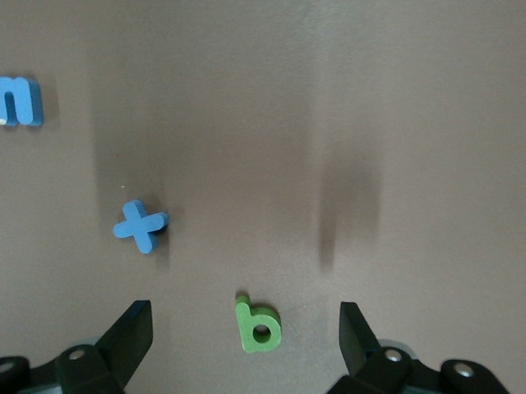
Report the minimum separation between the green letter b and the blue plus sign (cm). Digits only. 5
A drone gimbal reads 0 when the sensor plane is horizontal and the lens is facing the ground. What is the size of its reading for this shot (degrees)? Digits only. 10
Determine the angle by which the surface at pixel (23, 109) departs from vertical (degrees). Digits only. 83
